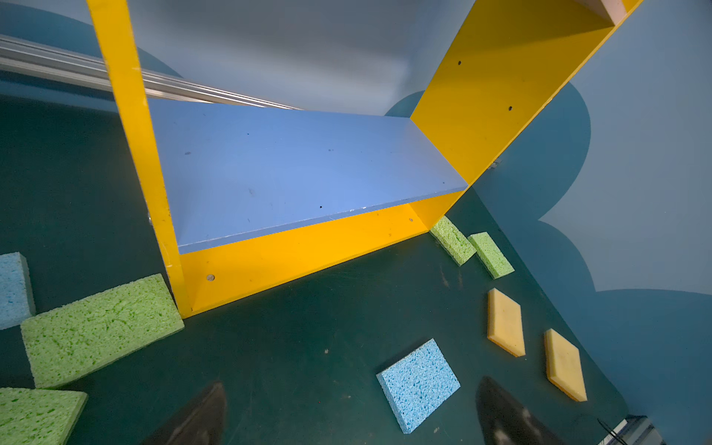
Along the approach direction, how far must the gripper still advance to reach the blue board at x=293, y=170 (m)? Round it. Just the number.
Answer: 0.25
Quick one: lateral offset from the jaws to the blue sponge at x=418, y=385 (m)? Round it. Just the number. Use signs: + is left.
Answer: -0.10
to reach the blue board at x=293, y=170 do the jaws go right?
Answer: No.
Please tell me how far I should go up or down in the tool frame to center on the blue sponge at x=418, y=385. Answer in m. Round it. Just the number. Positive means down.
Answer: 0.24
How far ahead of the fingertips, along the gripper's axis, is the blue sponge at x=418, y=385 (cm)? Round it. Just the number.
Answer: 18
